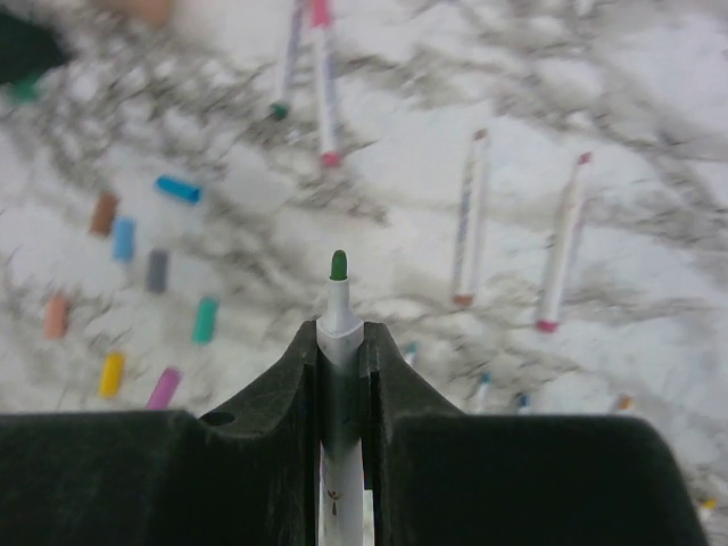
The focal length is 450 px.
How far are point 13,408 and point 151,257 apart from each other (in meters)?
0.167

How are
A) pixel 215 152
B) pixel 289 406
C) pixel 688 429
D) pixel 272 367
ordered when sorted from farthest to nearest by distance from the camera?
pixel 215 152 > pixel 688 429 > pixel 272 367 > pixel 289 406

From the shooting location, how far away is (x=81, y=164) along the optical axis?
1.099ft

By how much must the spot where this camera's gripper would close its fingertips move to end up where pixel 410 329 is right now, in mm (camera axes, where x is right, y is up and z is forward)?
(36, -17, 147)

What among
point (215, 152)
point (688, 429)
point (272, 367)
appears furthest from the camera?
point (215, 152)

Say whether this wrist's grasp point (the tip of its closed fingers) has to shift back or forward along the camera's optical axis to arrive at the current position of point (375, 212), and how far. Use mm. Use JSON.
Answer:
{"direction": "forward", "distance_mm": 151}

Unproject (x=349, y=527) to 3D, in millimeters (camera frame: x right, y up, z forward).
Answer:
(-5, -82, 144)

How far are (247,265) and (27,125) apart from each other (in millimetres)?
211

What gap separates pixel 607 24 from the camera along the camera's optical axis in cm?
27.8

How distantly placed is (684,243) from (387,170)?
18.9cm

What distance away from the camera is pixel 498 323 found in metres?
0.287

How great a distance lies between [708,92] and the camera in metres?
0.269

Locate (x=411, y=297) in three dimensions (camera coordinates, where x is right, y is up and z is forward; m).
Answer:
(0.030, -0.015, 0.296)

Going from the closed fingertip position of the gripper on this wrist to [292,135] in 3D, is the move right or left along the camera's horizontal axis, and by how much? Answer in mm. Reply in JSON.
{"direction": "left", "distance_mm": 44}

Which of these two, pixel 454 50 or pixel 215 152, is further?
pixel 215 152

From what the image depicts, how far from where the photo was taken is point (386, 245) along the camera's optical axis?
299 millimetres

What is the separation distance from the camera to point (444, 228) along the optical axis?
29.3cm

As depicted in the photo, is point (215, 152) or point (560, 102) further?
point (215, 152)

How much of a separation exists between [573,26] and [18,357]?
0.463m

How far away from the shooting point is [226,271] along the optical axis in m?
0.316

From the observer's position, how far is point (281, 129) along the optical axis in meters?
0.311

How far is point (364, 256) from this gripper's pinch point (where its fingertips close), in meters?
0.155

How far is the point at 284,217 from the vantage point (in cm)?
31.0

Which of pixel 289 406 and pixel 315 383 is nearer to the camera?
pixel 289 406

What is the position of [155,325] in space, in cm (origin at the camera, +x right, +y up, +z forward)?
(-15.4, -3.7, 32.5)

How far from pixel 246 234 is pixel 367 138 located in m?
0.107

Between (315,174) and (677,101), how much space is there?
231mm
